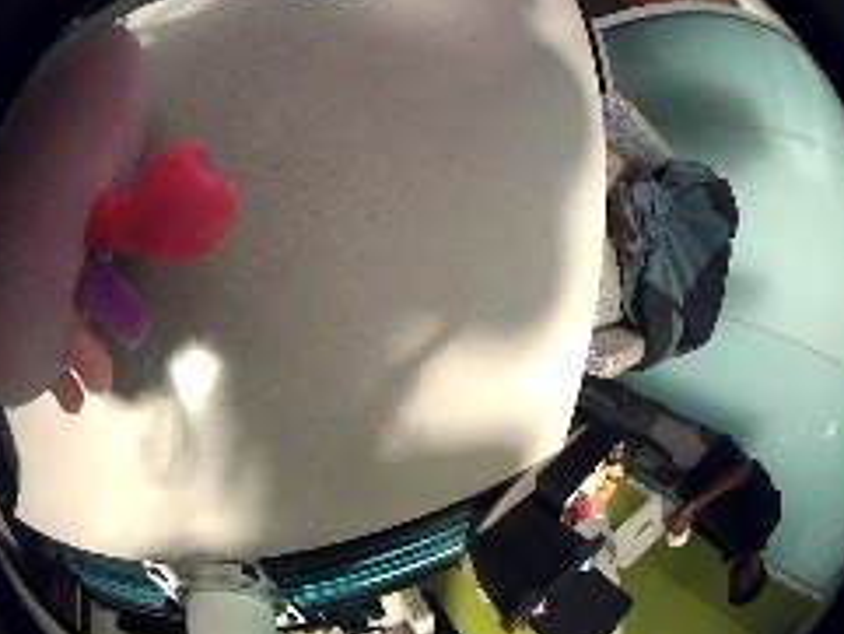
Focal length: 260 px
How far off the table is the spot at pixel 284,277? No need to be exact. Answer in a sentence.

Relative to the table, the height of the spot at pixel 284,277 is 0 cm.

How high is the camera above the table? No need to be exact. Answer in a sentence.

The camera is 12 cm above the table.

